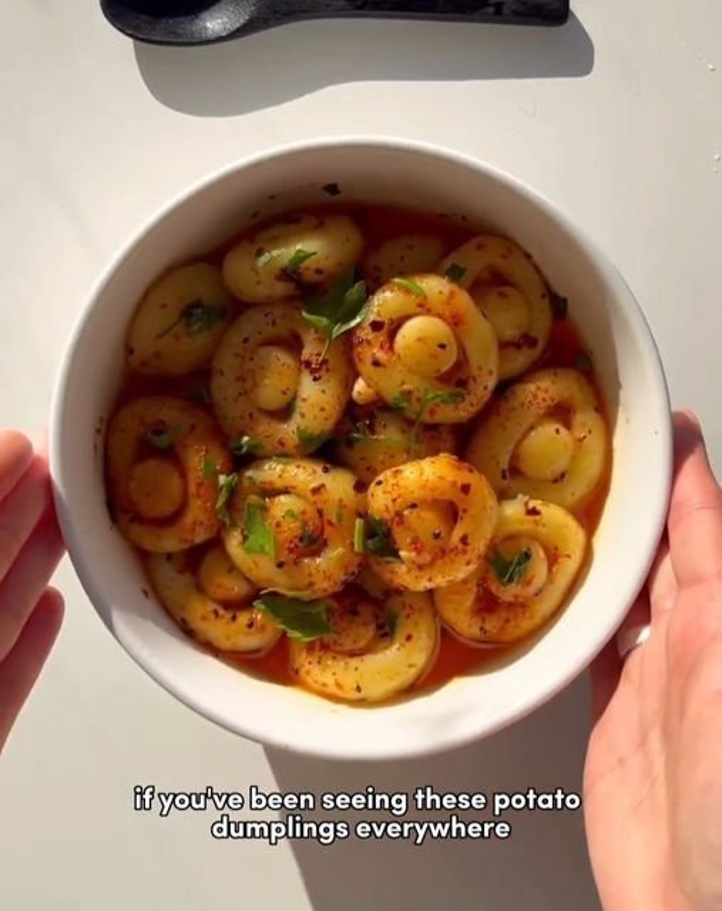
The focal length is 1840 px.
would the white ceramic bowl be more than 3 inches across
A: No
B: Yes
B
Looking at the ring-shaped dumpling located at (164, 473), how wide is it?
A: 1.3 inches
B: 0.7 inches
A
what's the real distance the white ceramic bowl located at (615, 377) to the ring-shaped dumpling located at (164, 473)
A: 4.8 inches
B: 9.5 inches
C: 6.8 inches
D: 3.5 inches
A
What is the distance between the camera and the white ceramic bowl?
A: 19.4 inches
B: 70.4 inches
C: 36.9 inches
A
